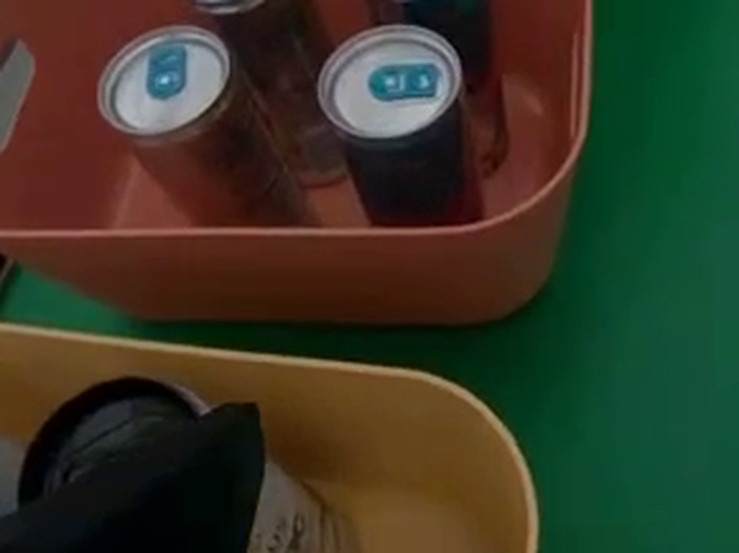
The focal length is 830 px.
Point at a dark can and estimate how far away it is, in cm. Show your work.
Position in the image: (177, 98)
Opposite edges: (150, 175), (257, 111)
Apparent size = √((257 − 150)² + (175 − 111)²) = 125 px
True size ≈ 5.1 cm
Depth = focal length × true size / apparent size = 830 × 5.1 / 125 = 33.9 cm
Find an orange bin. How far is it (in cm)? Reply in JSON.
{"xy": [52, 200], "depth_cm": 40.9}
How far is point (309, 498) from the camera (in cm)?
31.0
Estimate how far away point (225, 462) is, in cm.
9.4
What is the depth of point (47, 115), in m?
0.40
